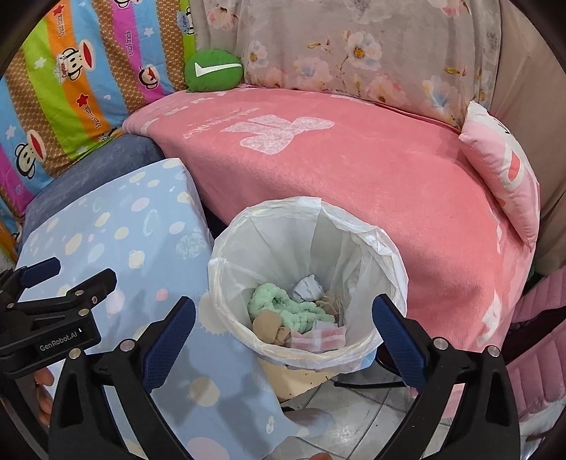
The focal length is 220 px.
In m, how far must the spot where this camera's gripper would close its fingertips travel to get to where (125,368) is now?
0.097

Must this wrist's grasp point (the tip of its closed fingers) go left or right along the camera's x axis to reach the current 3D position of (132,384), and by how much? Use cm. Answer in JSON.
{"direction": "left", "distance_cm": 4.9}

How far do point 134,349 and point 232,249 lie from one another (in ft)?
0.812

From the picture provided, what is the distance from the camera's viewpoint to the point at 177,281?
0.270 meters

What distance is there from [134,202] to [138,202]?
1.4 centimetres

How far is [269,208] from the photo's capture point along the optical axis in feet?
1.129

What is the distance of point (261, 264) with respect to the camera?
388 mm

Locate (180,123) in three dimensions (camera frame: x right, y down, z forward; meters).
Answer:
(-0.350, -0.383, 0.605)

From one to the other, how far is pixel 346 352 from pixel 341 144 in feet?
1.385

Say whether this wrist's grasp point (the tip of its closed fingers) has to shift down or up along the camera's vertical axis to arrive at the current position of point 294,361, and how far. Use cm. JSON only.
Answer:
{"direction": "down", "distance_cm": 8.4}

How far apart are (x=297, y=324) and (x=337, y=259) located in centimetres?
13.7

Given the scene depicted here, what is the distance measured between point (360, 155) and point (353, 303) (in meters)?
0.294

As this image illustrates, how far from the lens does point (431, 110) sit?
591 millimetres

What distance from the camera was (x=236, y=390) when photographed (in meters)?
0.182

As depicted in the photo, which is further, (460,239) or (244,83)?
(244,83)

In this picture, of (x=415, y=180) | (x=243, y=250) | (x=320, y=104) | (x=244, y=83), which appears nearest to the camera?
(x=243, y=250)

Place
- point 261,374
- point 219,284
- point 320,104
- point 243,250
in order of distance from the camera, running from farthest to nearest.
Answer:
1. point 320,104
2. point 243,250
3. point 219,284
4. point 261,374

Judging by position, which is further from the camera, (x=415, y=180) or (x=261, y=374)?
(x=415, y=180)

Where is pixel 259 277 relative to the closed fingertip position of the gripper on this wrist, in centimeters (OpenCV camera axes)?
(-4.7, 3.6, 26.3)

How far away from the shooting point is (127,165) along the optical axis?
2.110ft

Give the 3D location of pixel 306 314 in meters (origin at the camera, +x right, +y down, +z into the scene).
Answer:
(0.040, 0.142, 0.387)

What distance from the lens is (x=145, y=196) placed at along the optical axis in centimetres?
40.4

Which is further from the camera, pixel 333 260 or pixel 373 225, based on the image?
pixel 333 260

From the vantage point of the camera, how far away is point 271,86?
0.996m

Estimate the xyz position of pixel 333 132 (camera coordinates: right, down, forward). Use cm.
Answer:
(12.3, -26.3, 49.6)

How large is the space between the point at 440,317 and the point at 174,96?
1.424 m

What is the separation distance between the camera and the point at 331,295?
0.426 meters
